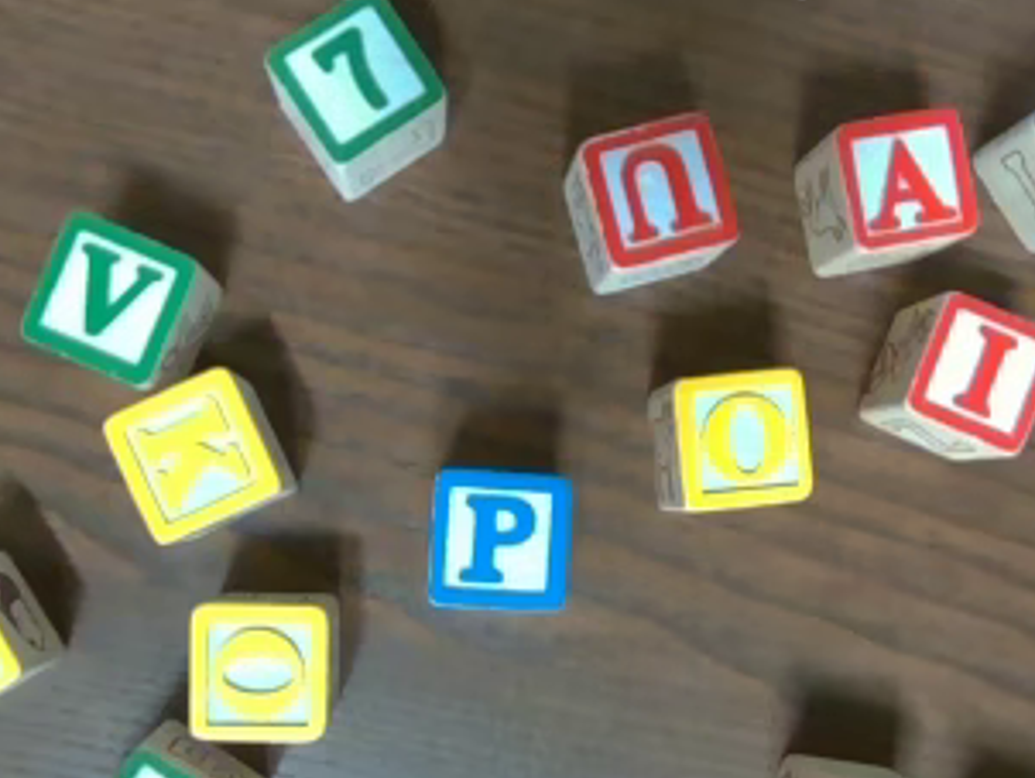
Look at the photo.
A grasp on the yellow-topped end cube seen at column 265, row 639 requires a jaw opening of about 3.0 cm.
A gripper closing on the green-topped cube seen at column 358, row 80 needs an opening of about 3.1 cm.
The yellow-topped end cube seen at column 265, row 639 lies at roughly 24.3 cm from the camera.
